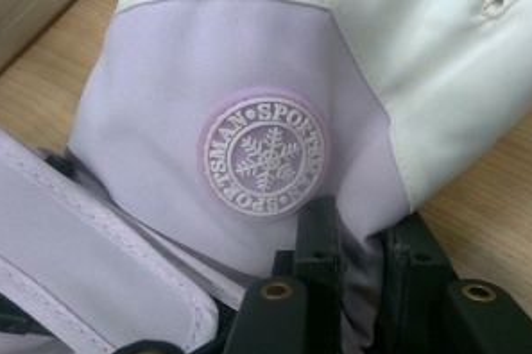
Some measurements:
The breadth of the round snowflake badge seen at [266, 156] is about 2.7 centimeters.
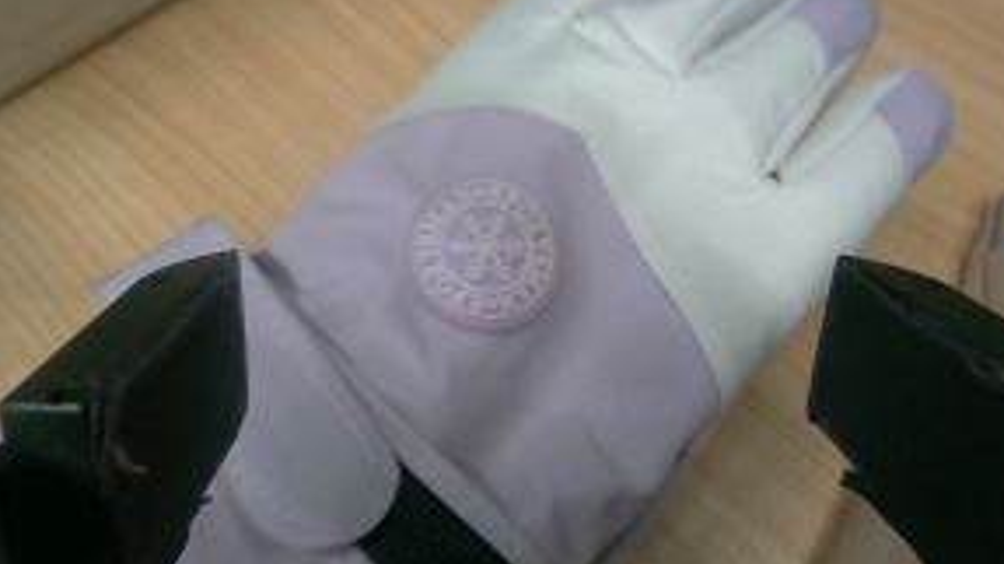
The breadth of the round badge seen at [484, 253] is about 2.7 centimeters.
